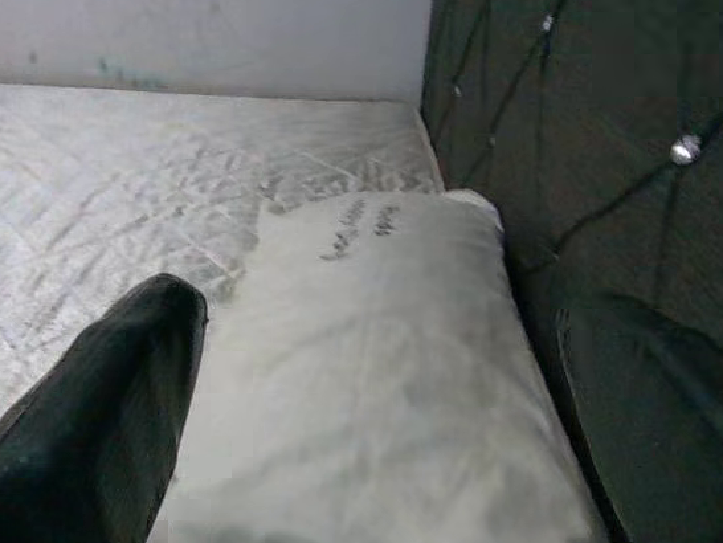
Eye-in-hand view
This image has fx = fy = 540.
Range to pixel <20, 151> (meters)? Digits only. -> 1.095
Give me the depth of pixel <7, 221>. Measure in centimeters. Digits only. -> 87.0
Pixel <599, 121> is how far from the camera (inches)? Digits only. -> 18.5
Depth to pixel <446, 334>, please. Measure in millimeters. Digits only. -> 457
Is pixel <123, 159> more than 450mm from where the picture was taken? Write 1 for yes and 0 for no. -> 1
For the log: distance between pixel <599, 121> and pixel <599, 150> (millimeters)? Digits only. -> 26
